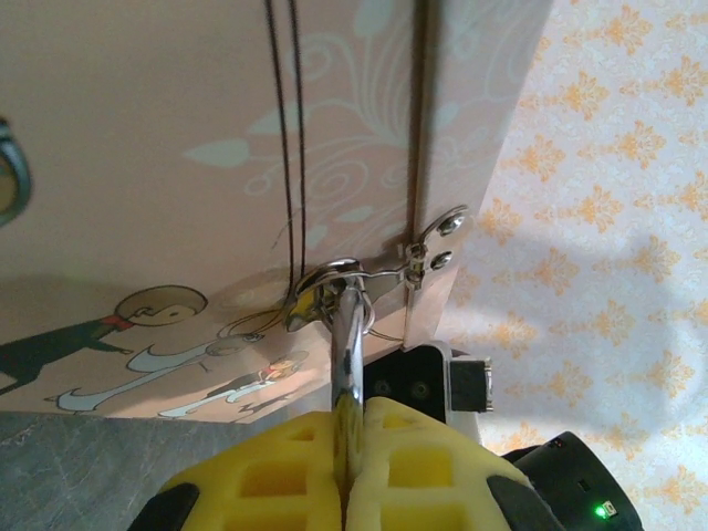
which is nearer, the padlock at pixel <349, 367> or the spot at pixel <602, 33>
It's the padlock at pixel <349, 367>.

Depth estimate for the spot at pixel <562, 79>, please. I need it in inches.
Somewhere near 21.1 in.

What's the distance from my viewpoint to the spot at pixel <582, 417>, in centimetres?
53.9 cm.

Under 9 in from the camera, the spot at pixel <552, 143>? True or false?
False.

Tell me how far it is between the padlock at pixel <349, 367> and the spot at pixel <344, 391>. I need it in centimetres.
The distance is about 0.4 cm.

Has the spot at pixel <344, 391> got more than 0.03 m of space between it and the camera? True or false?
True.

